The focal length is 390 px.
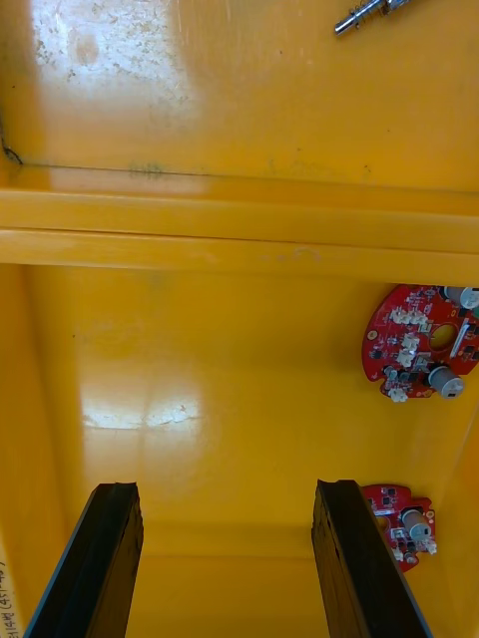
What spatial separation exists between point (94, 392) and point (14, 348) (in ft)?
0.202

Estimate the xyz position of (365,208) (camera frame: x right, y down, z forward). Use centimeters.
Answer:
(5.6, -4.1, 16.1)

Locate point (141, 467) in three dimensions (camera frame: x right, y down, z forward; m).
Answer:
(-0.067, 0.120, 0.297)

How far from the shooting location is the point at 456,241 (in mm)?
164

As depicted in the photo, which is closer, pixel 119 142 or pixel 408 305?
pixel 119 142

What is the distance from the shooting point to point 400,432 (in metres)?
0.285

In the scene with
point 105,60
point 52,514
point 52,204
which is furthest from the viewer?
point 52,514

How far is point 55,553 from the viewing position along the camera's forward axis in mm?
302

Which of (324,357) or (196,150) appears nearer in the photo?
(196,150)

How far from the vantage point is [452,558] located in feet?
1.002

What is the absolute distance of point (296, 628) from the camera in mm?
303

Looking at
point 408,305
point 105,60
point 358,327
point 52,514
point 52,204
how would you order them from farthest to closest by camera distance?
point 52,514
point 358,327
point 408,305
point 105,60
point 52,204

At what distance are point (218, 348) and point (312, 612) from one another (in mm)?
236

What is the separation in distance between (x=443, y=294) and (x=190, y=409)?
0.586 ft

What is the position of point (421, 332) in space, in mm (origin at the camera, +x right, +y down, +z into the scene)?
(117, 14, 239)

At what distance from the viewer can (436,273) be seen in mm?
169

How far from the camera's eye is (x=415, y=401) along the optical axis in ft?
0.901

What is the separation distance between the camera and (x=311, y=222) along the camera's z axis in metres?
0.160

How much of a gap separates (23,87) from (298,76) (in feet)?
0.455

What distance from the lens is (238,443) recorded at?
0.288 m

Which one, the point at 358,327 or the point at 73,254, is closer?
the point at 73,254

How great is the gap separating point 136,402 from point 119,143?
0.548 ft

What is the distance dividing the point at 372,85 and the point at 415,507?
0.990 feet
